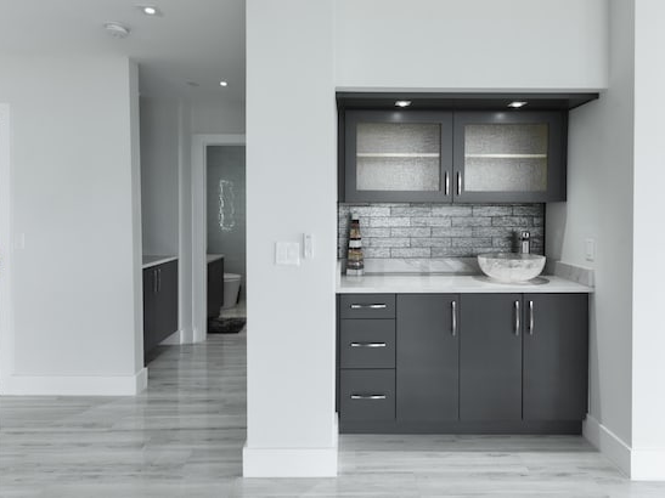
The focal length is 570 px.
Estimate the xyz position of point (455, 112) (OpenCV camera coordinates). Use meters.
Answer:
(0.74, -0.83, 3.48)

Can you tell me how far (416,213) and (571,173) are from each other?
0.99 metres

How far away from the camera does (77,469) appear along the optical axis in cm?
290

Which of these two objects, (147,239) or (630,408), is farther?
(147,239)

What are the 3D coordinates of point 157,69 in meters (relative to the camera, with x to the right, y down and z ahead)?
(-1.36, -1.39, 4.43)

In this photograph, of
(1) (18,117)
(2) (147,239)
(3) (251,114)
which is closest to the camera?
(3) (251,114)

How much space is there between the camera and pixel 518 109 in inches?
137

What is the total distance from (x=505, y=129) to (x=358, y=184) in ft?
3.19

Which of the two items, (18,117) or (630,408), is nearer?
(630,408)

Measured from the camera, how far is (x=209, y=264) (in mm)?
6854

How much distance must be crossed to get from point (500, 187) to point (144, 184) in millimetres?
3625

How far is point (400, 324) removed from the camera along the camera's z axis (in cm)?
320

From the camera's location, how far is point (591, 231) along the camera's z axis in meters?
3.23

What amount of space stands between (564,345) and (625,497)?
2.77ft

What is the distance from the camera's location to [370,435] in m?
3.39

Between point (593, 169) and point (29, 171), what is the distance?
3735 mm

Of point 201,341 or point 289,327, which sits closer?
point 289,327

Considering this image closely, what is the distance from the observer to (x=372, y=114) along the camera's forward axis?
347 cm

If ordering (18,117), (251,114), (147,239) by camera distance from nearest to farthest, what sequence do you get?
(251,114) < (18,117) < (147,239)

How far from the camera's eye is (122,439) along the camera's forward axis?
3.32 m

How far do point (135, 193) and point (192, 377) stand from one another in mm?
1549

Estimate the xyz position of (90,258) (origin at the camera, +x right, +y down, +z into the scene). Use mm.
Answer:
(-1746, 66, 4113)

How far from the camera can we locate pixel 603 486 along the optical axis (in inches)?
107
